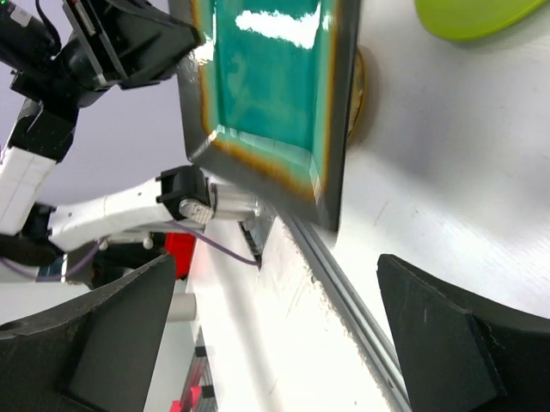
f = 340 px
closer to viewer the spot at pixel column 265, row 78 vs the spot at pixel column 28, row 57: The spot at pixel column 265, row 78
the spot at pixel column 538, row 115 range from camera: 9 in
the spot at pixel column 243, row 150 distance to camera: 11 in
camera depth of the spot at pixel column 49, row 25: 13 in
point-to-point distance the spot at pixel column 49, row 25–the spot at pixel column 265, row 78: 10 in
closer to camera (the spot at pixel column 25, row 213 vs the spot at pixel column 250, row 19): The spot at pixel column 250, row 19
